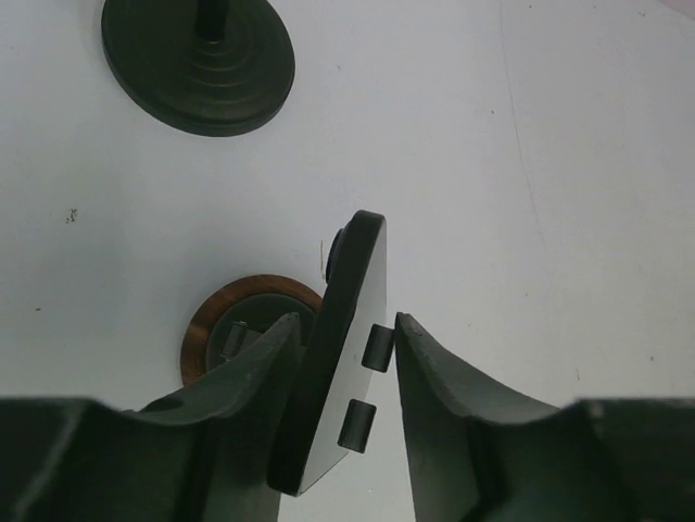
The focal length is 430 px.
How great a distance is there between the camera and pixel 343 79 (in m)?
0.31

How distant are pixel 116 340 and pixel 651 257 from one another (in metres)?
0.48

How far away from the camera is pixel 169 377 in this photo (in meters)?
0.22

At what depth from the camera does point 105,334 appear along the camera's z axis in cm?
21.5

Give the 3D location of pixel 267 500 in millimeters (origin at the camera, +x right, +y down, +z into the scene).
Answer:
(-18, 51, 91)

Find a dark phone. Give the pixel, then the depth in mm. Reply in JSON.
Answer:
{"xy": [350, 273], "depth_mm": 101}

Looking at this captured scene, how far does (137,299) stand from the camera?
224 mm

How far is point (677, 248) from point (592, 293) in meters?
0.16

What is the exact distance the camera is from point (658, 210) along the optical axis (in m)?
0.45

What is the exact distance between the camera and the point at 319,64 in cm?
30.4

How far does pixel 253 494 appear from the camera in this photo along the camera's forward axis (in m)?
0.08

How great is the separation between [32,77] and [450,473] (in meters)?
0.28

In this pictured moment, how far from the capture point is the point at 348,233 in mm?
104

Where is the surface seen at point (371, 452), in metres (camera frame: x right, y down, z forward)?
(0.013, 0.116, 0.261)

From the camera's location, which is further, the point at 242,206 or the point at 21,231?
the point at 242,206

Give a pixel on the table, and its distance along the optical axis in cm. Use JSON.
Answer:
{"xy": [521, 163], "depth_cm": 37.4}

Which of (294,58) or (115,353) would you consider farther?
(294,58)

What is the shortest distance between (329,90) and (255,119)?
6.5cm

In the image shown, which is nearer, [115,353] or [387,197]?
[115,353]
